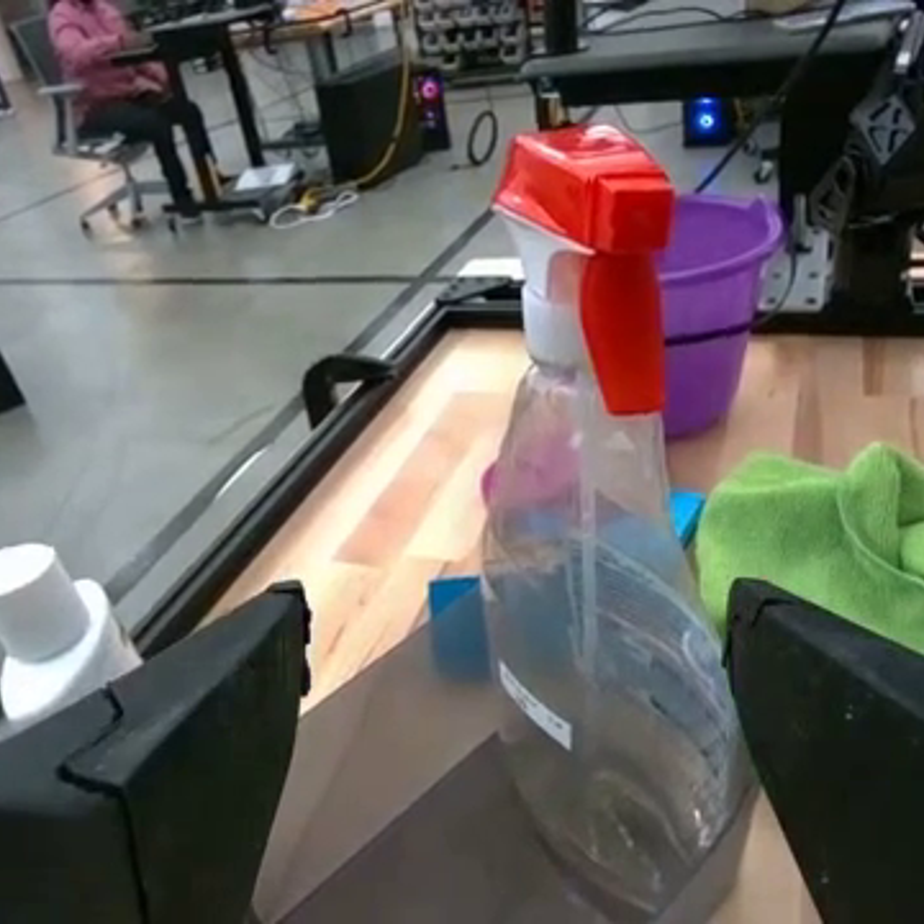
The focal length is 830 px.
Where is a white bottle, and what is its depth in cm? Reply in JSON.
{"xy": [47, 612], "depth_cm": 25.6}
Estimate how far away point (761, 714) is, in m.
0.10
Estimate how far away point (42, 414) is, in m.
2.81
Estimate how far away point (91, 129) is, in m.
3.92
